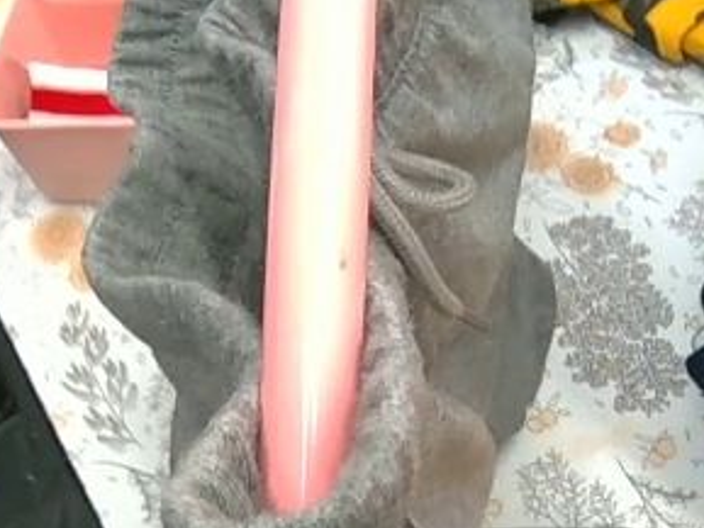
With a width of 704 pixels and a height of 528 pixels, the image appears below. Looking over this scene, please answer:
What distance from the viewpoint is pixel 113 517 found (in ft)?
1.62

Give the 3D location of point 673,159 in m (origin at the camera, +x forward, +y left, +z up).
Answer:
(0.593, -0.192, 0.061)

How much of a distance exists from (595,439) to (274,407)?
429 mm

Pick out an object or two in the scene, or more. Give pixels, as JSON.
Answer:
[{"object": "shorts", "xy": [269, 507]}, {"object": "hanger", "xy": [322, 161]}]

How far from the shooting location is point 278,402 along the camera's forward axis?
9.3 centimetres

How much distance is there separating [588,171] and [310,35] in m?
0.51

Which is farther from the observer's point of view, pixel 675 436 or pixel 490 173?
pixel 675 436

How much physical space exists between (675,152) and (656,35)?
0.263ft

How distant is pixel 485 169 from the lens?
0.525 feet

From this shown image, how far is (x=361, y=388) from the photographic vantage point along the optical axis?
0.10m

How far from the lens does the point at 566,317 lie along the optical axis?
537 millimetres

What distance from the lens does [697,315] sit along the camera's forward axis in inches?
20.84

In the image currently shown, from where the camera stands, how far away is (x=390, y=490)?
0.08 m

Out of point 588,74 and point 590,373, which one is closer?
point 590,373

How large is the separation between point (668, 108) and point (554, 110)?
6.9cm

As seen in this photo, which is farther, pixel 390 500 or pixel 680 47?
pixel 680 47

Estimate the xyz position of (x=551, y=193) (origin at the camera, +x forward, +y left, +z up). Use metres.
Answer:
(0.588, -0.119, 0.041)

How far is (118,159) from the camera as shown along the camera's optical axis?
0.57 meters
